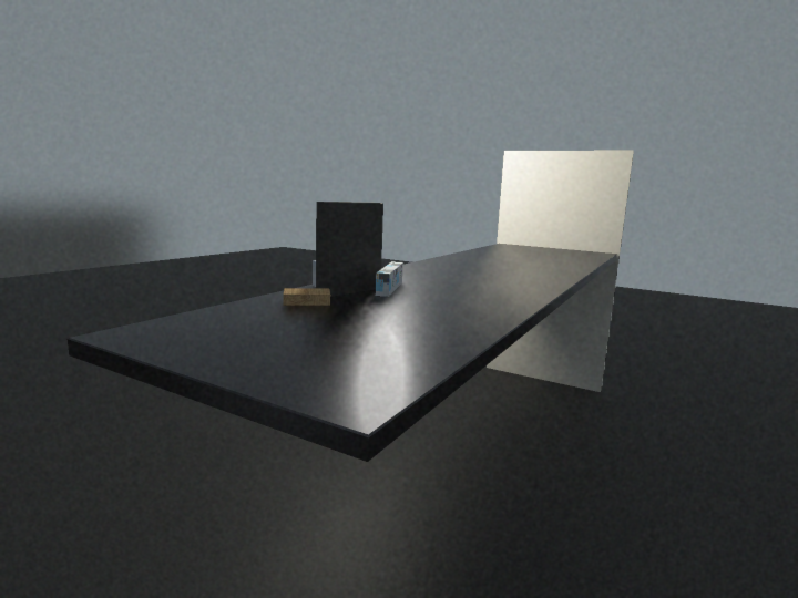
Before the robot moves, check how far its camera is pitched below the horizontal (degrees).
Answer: 12
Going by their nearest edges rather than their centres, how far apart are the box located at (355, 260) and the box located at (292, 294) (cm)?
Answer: 1.9
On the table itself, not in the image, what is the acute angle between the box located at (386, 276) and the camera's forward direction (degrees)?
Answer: 9
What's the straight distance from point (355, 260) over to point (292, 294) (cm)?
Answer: 19.0
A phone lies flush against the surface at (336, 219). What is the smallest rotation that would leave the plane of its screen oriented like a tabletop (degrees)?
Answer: 90
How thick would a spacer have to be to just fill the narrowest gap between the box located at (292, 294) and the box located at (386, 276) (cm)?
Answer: 11.0
